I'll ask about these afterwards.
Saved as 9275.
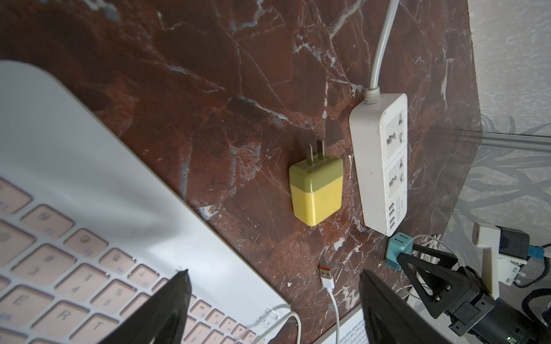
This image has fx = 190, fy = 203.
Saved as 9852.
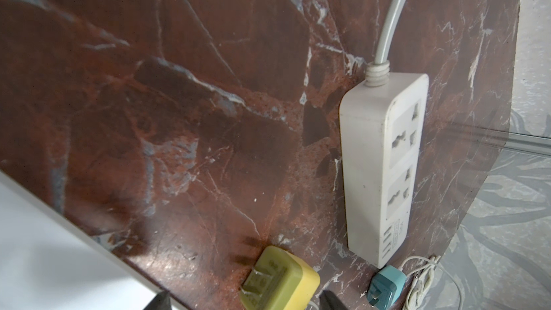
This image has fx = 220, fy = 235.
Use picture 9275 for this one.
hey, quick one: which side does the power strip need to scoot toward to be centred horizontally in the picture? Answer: left
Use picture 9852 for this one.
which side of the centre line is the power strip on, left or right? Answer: right
